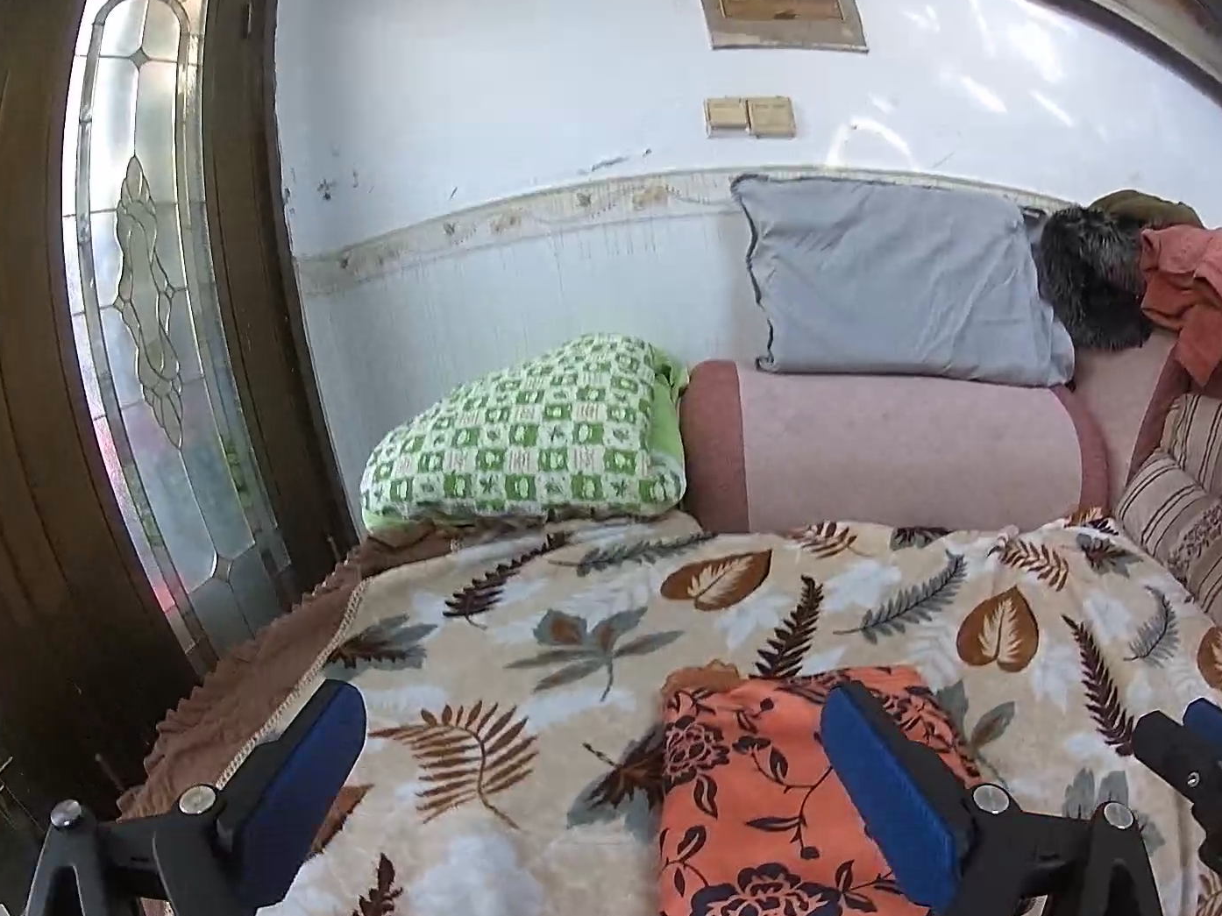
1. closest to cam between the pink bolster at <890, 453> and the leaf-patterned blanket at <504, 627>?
the leaf-patterned blanket
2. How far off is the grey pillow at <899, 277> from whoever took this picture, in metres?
0.725 m
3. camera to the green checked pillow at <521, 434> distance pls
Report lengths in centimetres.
76.9 cm
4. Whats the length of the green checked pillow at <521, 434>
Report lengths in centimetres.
49.6 cm
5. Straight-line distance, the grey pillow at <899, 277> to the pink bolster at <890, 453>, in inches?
12.6 in
